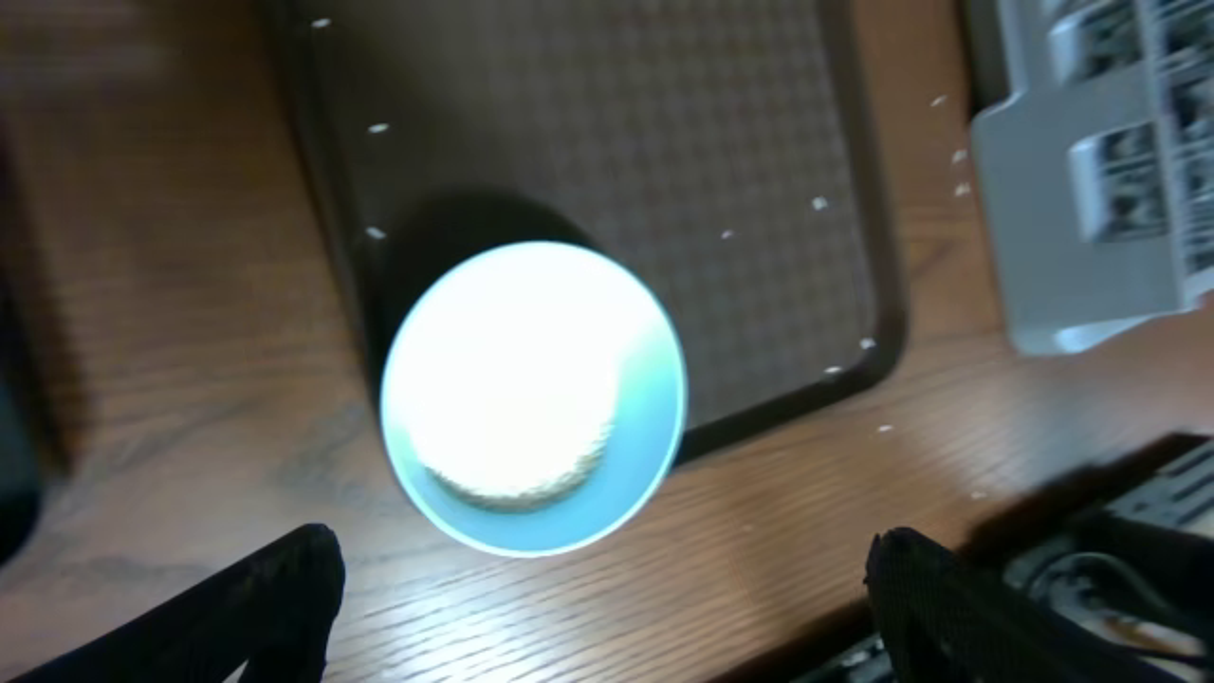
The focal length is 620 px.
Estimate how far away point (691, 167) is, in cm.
31.8
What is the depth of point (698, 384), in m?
0.318
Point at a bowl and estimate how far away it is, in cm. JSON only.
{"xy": [533, 291], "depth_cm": 25.5}
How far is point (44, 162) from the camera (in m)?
0.211
